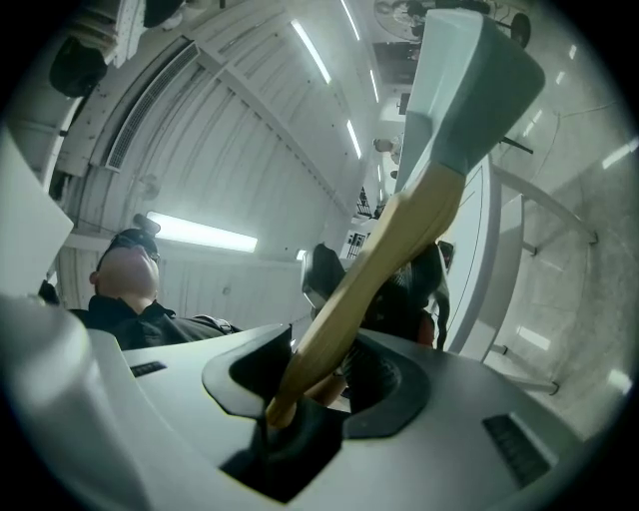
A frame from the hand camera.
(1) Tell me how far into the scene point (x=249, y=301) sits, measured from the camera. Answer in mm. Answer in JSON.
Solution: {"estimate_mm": 2514}
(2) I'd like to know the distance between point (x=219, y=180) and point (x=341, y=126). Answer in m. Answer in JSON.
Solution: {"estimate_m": 3.367}
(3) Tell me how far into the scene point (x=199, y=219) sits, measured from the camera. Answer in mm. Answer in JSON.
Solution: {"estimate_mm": 1418}
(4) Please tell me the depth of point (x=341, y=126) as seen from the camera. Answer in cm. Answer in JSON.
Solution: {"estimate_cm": 311.7}
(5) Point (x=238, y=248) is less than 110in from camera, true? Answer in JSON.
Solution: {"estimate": true}
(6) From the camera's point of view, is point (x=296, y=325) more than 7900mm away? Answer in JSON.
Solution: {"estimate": false}
